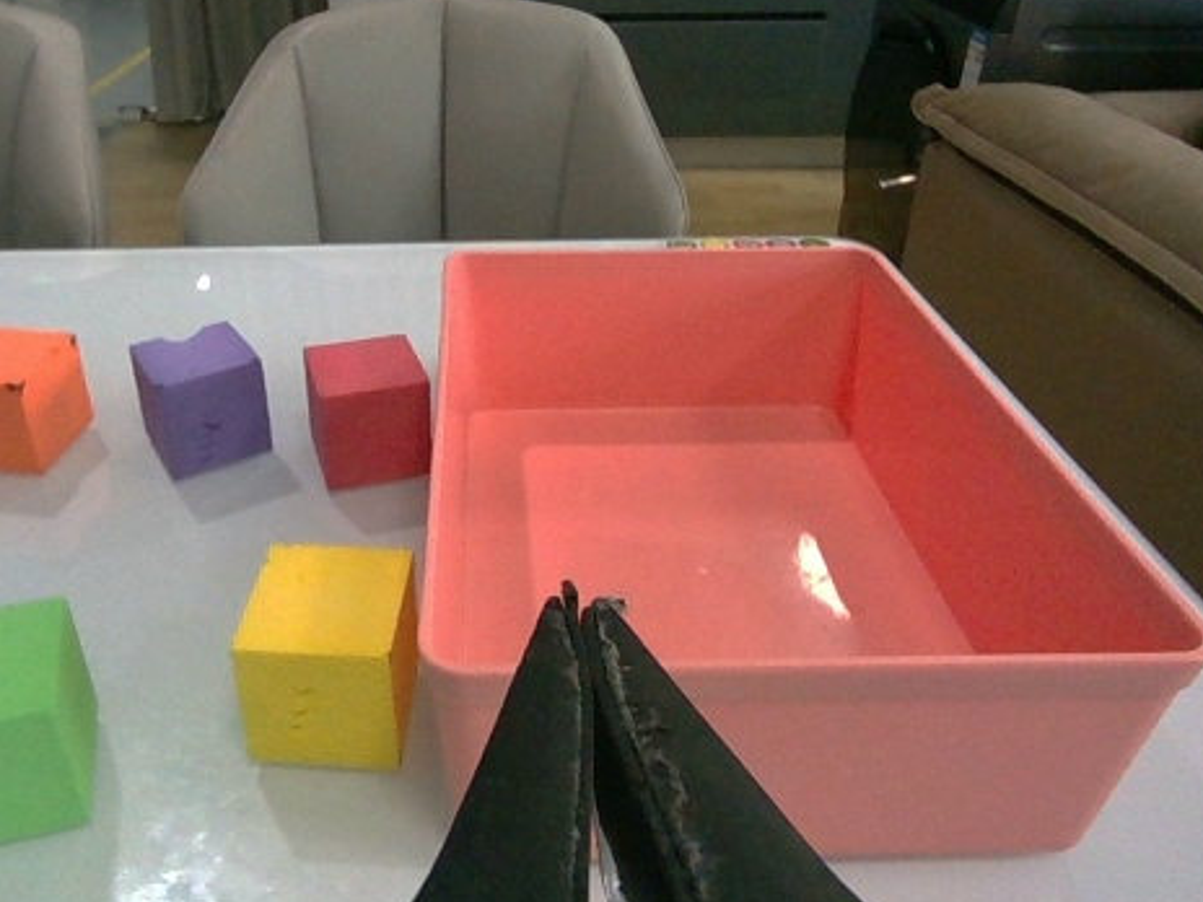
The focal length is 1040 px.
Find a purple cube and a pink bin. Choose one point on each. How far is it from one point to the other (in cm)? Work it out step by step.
Purple cube: at (203, 400), depth ≈ 56.1 cm
Pink bin: at (745, 441), depth ≈ 59.5 cm
Gap across the image ≈ 30.5 cm
Depth gap = 59.5 − 56.1 = 3.4 cm
Distance = √(gap across the image² + depth gap²) = √(30.5² + 3.4²) = 30.7 cm
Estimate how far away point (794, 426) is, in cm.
60.9
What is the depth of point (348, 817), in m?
0.39
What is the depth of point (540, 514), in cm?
54.2
